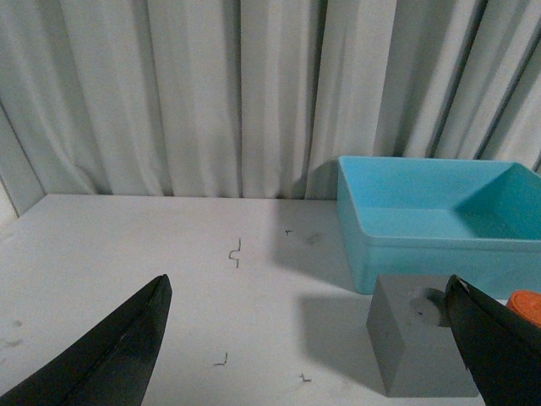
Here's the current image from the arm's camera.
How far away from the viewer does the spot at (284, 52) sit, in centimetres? About 50.9 centimetres.
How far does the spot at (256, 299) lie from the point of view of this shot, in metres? About 0.444 metres.
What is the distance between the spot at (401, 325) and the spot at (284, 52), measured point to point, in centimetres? About 41.1 centimetres.
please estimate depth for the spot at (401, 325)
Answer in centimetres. About 30.5 centimetres.
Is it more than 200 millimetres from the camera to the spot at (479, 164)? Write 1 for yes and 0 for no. 1
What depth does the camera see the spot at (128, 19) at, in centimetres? About 49.1 centimetres.
